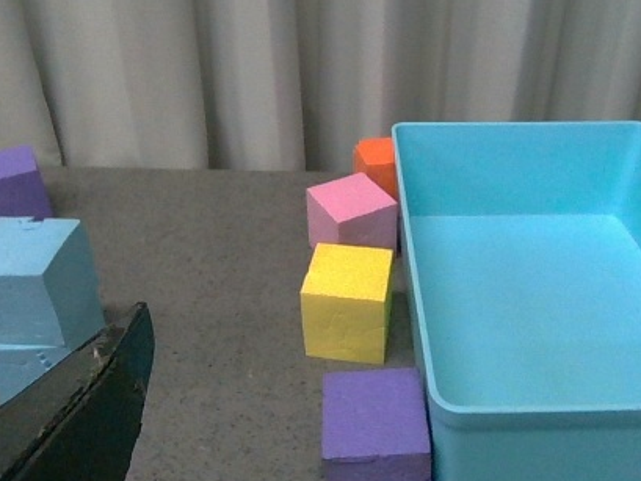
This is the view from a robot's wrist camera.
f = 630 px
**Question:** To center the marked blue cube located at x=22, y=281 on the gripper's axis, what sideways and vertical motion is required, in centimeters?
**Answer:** 20.3 cm to the left and 17.0 cm down

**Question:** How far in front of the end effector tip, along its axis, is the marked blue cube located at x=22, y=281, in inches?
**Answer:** 8.5 in

